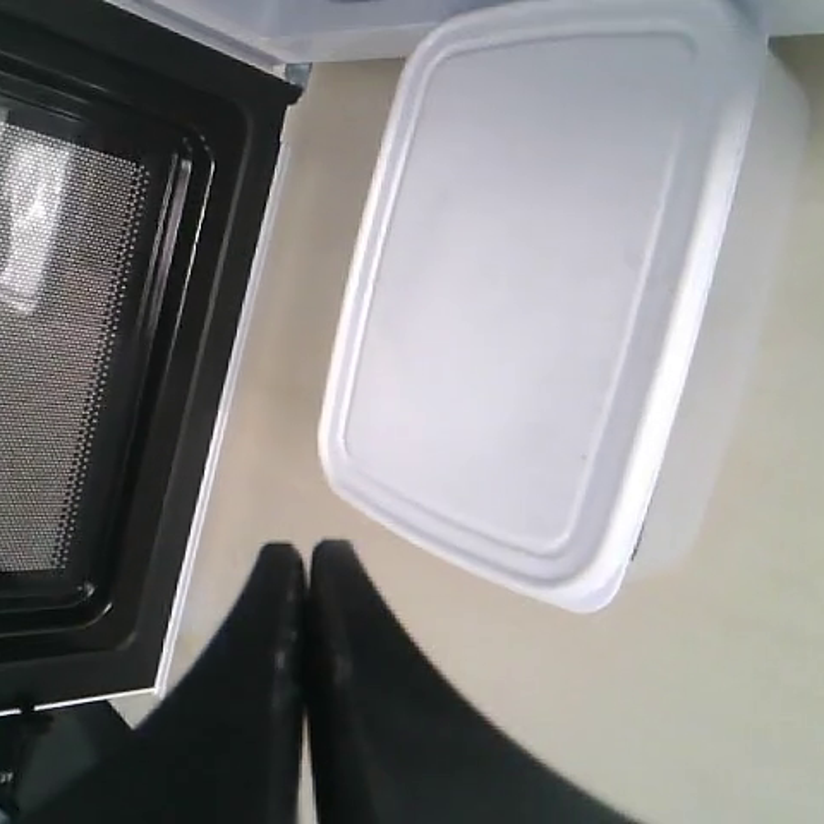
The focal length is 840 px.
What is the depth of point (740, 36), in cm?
23.5
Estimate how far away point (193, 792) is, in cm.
6.2
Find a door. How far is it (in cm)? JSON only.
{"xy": [6, 328], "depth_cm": 41.3}
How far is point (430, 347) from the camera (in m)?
0.302
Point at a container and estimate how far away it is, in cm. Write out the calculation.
Position in the image: (536, 292)
Edge pixels: (358, 233), (755, 330)
Size in the image = sqrt((755 - 358)^2 + (330 - 233)^2) = 409 px
Real size ≈ 14.4 cm
Depth = focal length * real size / size in the image = 840 * 14.4 / 409 = 29.6 cm
